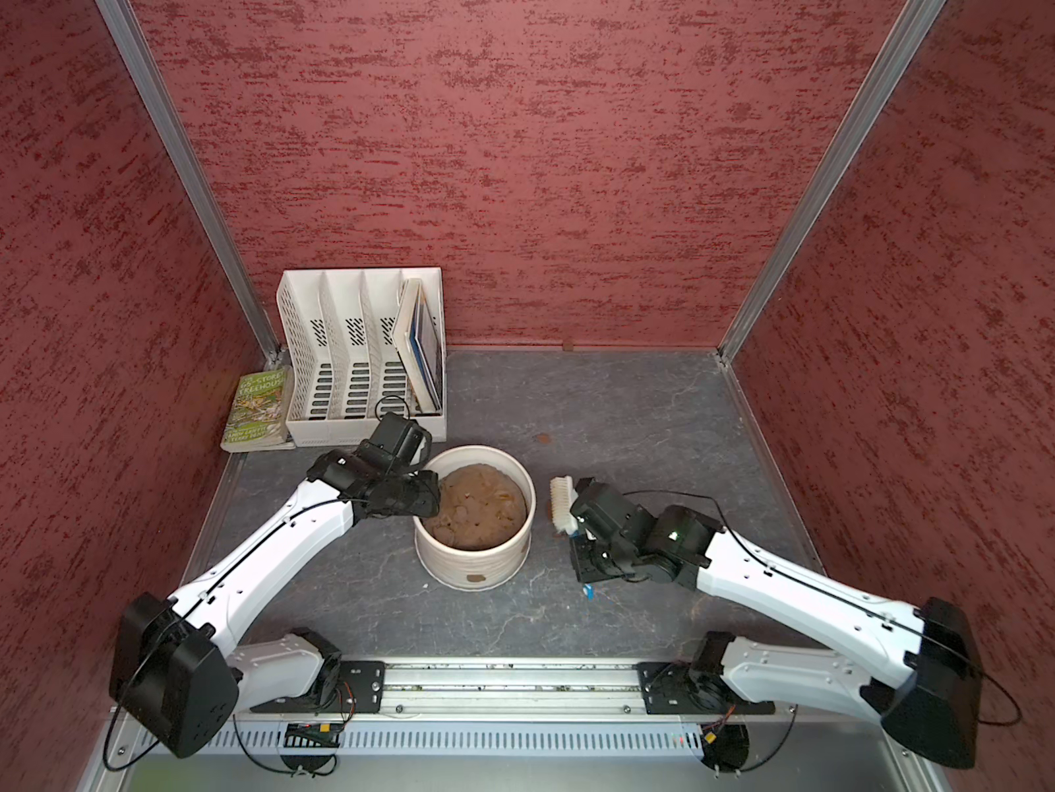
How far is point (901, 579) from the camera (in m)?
0.761
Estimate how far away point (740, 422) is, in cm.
111.9
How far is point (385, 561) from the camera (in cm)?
88.7
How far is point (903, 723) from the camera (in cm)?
43.4
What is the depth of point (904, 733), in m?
0.442
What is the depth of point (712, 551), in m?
0.517
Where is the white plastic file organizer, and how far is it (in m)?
(343, 371), 1.176 m
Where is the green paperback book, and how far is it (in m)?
(258, 420), 1.037 m
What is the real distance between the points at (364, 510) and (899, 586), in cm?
85.0
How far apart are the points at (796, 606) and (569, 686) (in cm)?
43.9
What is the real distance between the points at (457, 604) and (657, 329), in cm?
82.5
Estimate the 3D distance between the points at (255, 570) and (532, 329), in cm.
92.1
